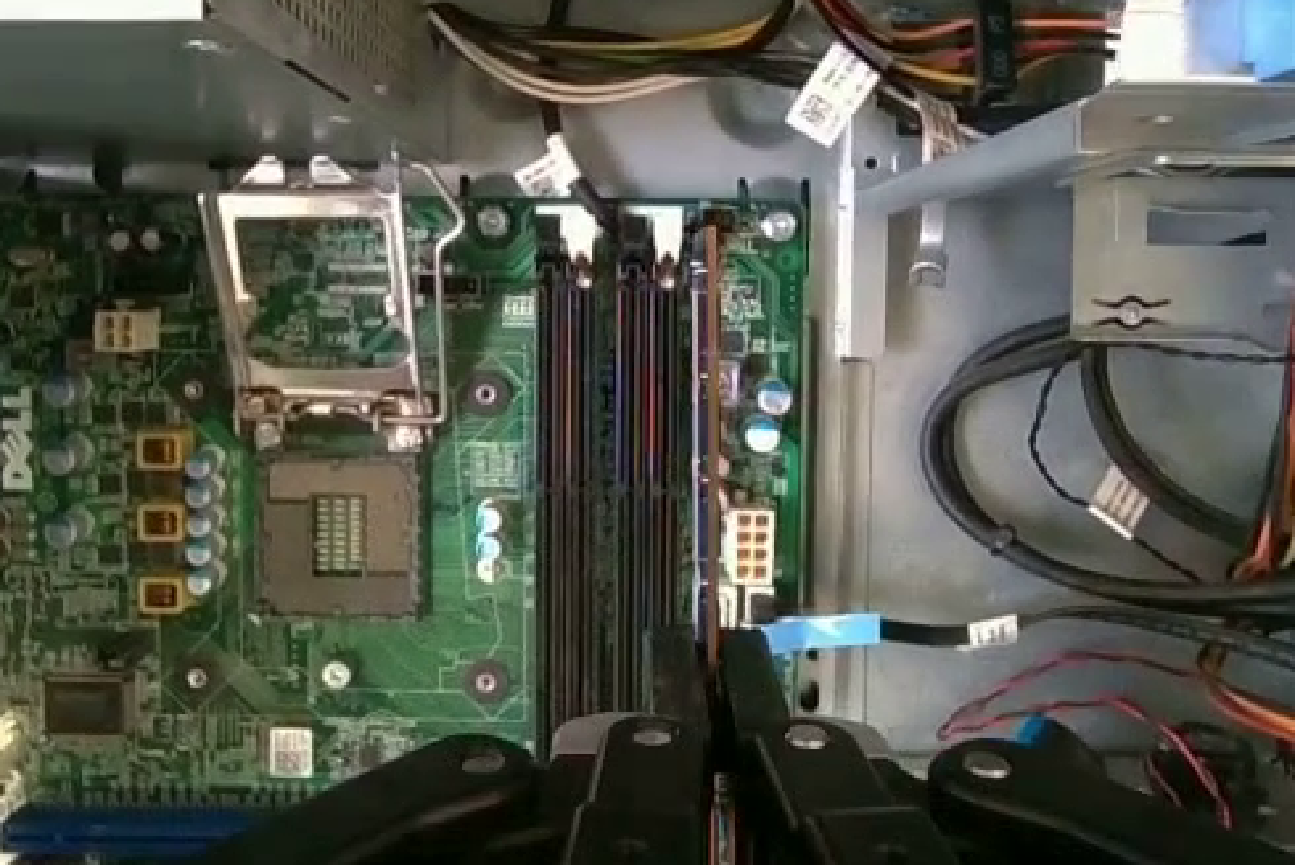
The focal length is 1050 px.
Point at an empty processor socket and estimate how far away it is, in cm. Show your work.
Location: (331, 535)
Edge pixels: (260, 536), (416, 536)
Span in pixels = 416 - 260 = 156 px
Actual span: about 4.0 cm
Depth = focal length * actual span / span in pixels = 1050 * 4.0 / 156 = 26.9 cm
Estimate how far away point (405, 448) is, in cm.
26.6
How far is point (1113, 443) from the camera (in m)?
0.249
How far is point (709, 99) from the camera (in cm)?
27.3
